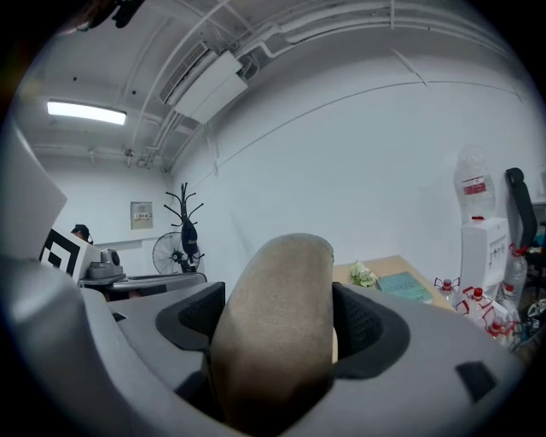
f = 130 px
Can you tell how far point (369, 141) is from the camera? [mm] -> Depth: 899 millimetres.
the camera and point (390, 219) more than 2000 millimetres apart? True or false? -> false
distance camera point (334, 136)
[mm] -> Roughly 1045 millimetres.
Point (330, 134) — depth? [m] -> Depth: 1.06 metres.
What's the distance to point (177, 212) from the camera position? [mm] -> I'd say 2566 millimetres.
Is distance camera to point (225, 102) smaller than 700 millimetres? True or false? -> false
